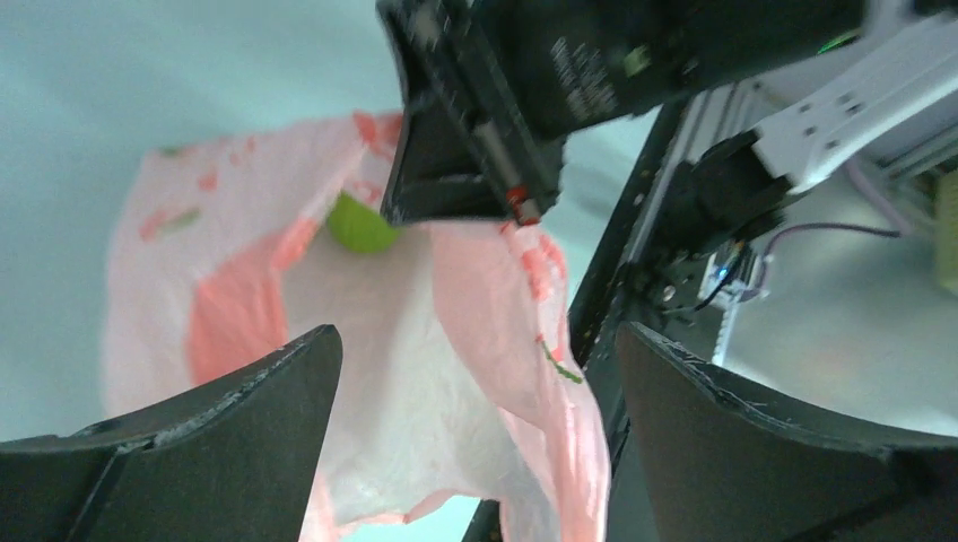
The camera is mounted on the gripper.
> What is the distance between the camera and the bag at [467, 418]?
40.9 cm
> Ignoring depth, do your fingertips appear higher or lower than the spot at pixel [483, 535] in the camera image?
higher
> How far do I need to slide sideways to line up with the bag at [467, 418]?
1.1 cm to the left
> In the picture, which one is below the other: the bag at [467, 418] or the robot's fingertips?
the bag at [467, 418]
